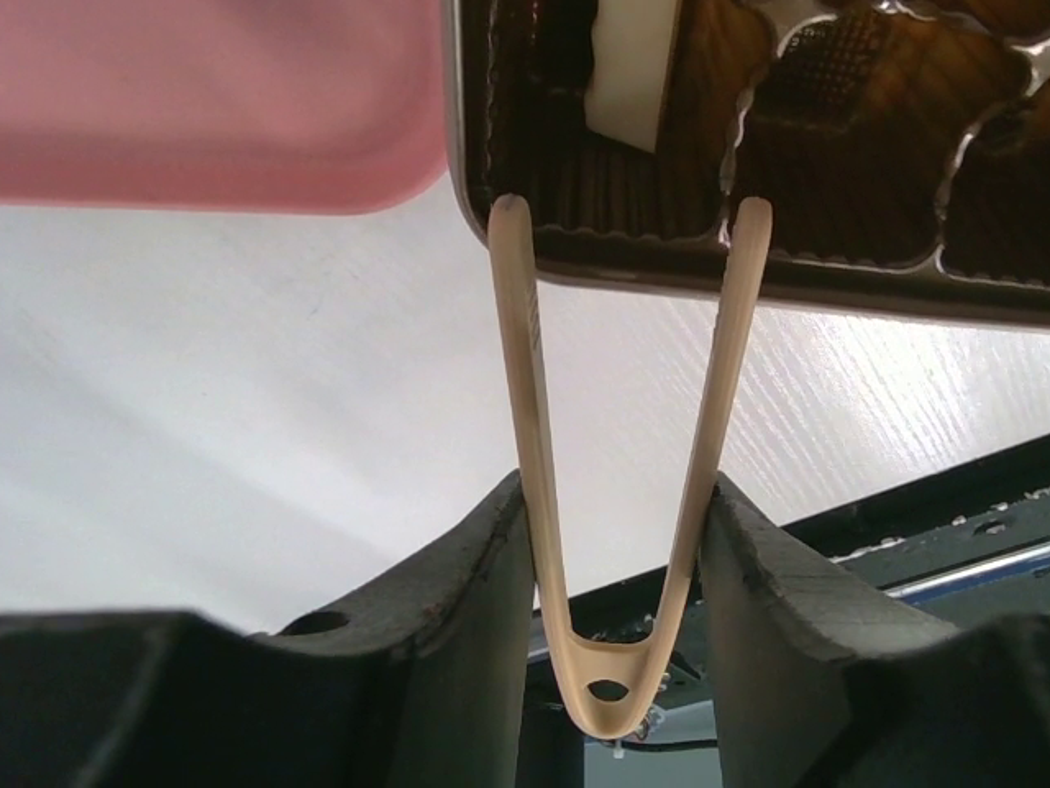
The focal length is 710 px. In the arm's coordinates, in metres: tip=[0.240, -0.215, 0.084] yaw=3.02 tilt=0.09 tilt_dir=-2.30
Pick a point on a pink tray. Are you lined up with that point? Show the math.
Pink tray: at (246, 105)
Spot straight below the gripper: (605, 277)
Offset right in the image ≈ -0.079 m
Offset up in the image ≈ 0.052 m
Image right, in the arm's axes = (cos(yaw), sin(yaw)) = (cos(3.02), sin(3.02)) = (-0.993, 0.121)
Image up, in the arm's axes = (-sin(yaw), cos(yaw)) = (-0.121, -0.993)
Move = offset right × image right + offset up × image up = -0.079 × (-0.993, 0.121) + 0.052 × (-0.121, -0.993) = (0.072, -0.061) m
New position = tip + move = (0.240, -0.215) + (0.072, -0.061) = (0.312, -0.276) m
Distance to move = √(0.072² + (-0.061)²) = 0.094 m
Lined up (within 0.02 m)? 0.094 ≥ 0.02, so no
